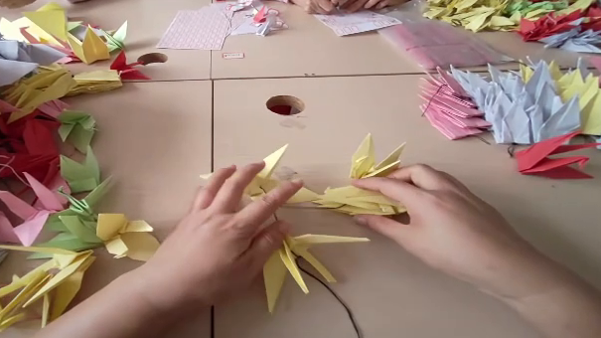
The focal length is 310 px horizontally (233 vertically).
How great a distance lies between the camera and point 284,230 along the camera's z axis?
270 millimetres

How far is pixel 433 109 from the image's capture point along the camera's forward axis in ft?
1.535

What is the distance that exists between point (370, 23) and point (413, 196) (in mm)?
529

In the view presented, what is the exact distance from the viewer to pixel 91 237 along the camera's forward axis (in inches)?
10.04

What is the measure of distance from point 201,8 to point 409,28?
0.433 metres

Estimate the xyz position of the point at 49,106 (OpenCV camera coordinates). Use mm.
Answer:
(-330, -107, 341)

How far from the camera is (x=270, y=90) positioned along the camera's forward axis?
1.517 ft

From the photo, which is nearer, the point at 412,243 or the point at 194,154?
the point at 412,243

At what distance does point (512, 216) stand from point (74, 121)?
0.507m

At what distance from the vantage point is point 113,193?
1.000 ft

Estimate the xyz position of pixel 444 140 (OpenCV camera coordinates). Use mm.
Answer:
(168, -49, 437)

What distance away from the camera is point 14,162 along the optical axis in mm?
264

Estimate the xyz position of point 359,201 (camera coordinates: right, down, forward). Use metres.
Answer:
(0.051, 0.040, 0.328)

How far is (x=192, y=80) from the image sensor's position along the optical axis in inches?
18.00

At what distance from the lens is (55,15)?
1.568ft

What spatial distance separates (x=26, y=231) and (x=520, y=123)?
21.86 inches

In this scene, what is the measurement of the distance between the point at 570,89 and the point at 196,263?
54.0cm

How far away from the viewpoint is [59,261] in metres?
0.233

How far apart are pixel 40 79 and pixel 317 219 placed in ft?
1.199
